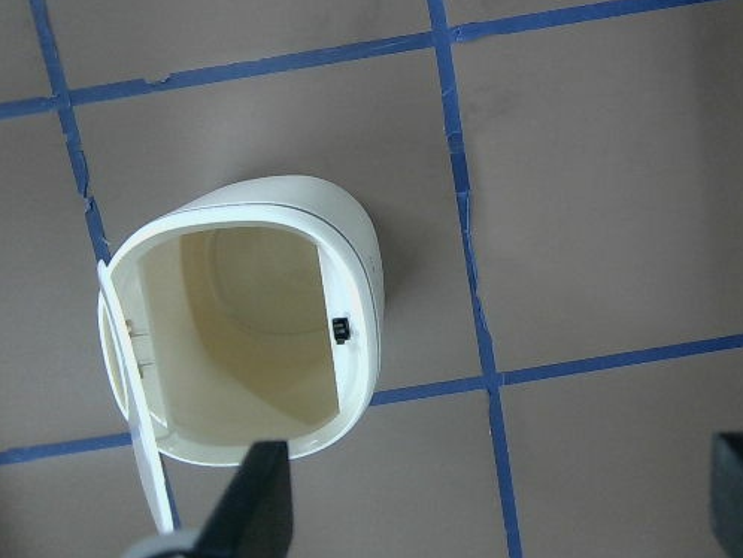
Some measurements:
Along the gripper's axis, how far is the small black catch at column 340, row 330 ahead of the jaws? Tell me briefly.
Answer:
About 16.4 centimetres, forward only.
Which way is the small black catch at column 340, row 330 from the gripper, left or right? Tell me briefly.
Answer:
From what I can see, left.
